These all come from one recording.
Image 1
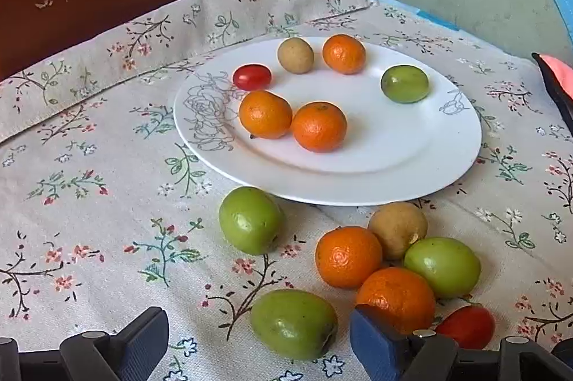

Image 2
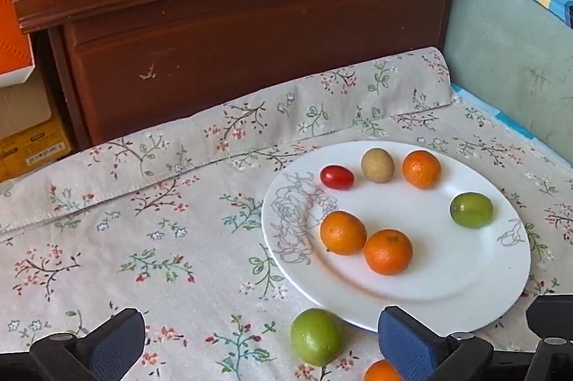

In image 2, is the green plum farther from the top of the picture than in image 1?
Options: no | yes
yes
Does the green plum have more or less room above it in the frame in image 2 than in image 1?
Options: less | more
more
